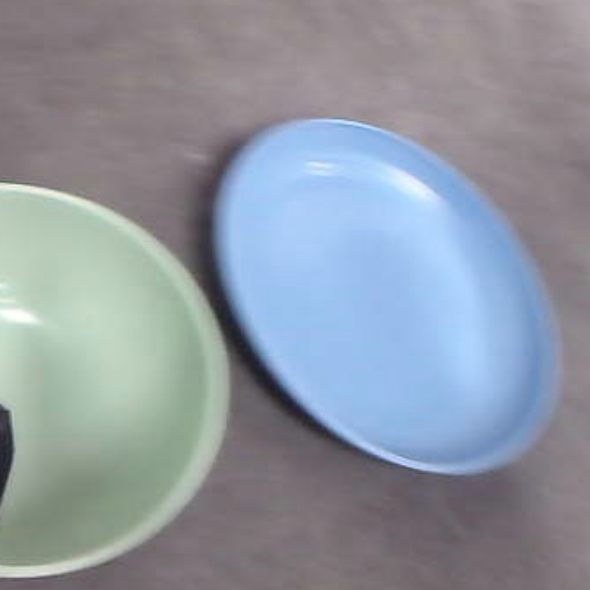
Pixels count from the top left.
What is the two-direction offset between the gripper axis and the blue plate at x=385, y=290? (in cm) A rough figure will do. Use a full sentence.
To line the gripper up with the blue plate at x=385, y=290 in its own frame, it should move 4 cm to the right and 11 cm down.
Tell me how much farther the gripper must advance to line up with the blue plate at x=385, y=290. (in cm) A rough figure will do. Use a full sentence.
To be level with the blue plate, the gripper must still advance 29 cm.
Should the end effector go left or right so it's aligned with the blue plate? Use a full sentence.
Aligning the TCP with the blue plate requires a shift to the right.
